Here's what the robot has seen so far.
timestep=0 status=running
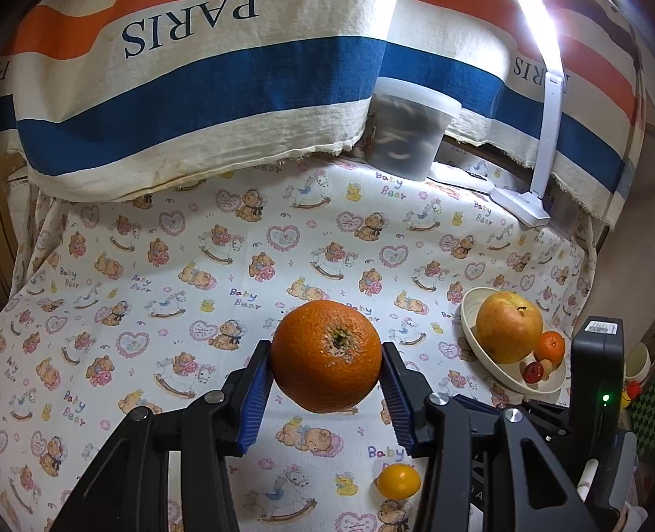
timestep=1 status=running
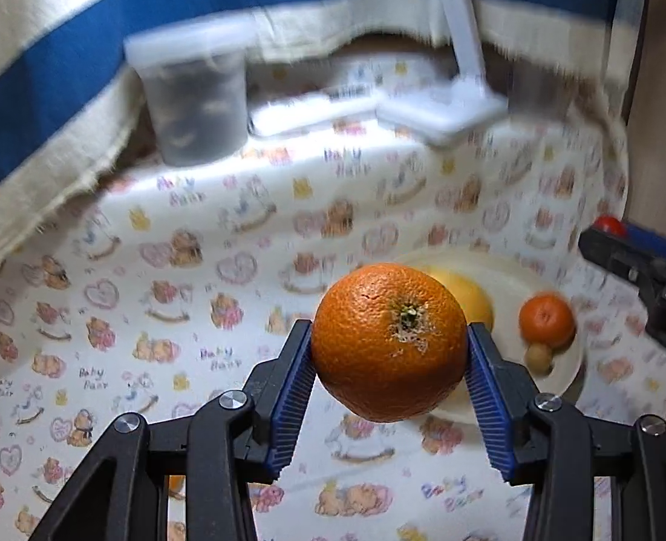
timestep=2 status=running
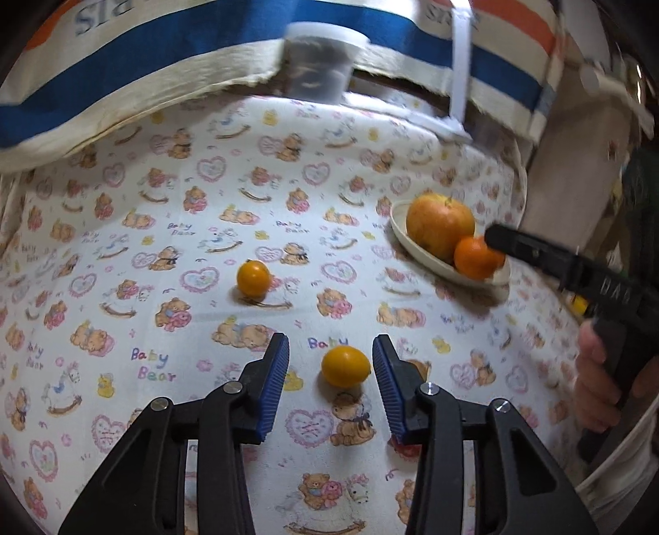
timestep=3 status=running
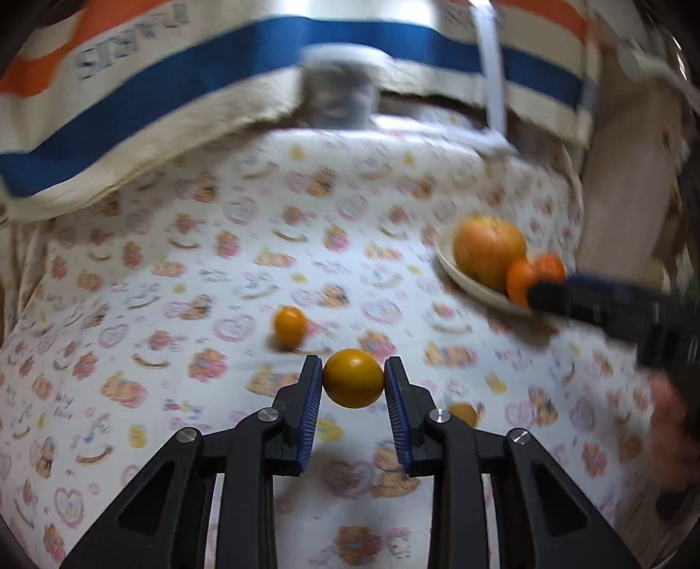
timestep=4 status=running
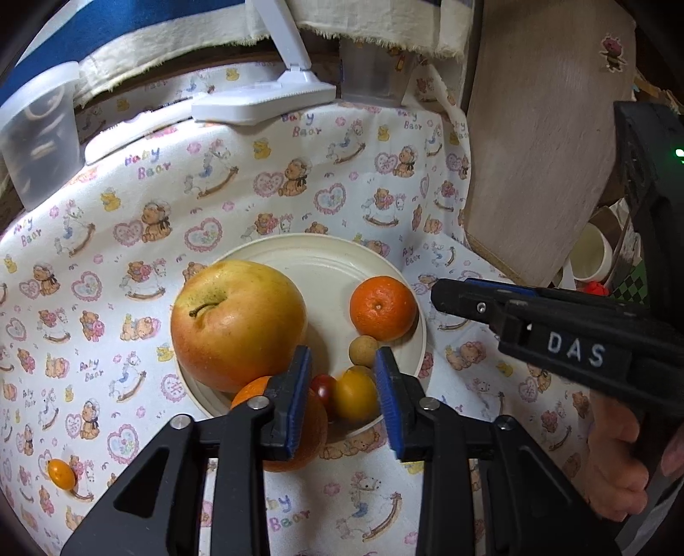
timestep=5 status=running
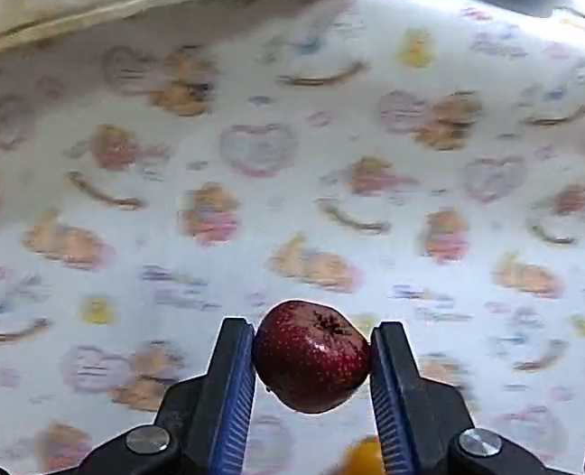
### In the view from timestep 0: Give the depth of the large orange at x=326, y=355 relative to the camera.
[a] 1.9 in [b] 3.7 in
b

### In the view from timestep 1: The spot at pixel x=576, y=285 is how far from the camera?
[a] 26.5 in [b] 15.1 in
b

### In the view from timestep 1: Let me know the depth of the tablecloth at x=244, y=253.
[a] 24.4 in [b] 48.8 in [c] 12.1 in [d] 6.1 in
c

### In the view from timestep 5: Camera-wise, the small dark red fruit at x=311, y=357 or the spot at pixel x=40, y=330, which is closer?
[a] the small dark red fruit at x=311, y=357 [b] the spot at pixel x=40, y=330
a

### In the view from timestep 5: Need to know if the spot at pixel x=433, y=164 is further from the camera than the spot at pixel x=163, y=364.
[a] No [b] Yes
b

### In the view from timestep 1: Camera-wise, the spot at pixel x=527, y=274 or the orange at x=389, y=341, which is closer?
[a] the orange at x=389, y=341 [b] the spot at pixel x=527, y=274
a

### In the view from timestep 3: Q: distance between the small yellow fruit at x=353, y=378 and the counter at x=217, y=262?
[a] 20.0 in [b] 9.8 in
b

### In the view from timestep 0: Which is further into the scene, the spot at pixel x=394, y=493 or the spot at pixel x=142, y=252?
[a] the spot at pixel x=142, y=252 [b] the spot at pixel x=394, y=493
a

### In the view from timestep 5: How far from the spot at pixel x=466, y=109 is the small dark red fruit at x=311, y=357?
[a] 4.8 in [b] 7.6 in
b

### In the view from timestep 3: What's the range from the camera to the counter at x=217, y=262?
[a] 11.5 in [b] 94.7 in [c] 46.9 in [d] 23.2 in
a

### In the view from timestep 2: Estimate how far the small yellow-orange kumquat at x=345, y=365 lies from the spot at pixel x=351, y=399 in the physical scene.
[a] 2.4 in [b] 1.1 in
b

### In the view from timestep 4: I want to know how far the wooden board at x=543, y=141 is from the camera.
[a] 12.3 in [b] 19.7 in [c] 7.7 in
c

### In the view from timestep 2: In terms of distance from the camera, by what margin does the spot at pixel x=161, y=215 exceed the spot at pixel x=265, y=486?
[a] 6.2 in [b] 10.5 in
a

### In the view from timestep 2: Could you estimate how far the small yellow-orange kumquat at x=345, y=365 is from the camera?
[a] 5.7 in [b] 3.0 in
a

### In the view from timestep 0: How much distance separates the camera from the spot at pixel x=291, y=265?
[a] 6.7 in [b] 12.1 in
b

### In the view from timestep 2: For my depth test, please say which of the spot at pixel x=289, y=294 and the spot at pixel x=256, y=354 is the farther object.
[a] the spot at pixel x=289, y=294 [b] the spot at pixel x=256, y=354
a

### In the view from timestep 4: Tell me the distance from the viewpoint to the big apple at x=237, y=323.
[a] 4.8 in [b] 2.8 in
a

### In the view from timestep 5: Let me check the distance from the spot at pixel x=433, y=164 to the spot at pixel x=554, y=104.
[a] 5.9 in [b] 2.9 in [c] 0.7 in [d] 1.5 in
b

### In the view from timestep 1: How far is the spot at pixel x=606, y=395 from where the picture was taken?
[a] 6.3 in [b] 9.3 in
b

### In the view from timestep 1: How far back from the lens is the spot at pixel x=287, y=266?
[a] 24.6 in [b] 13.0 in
b

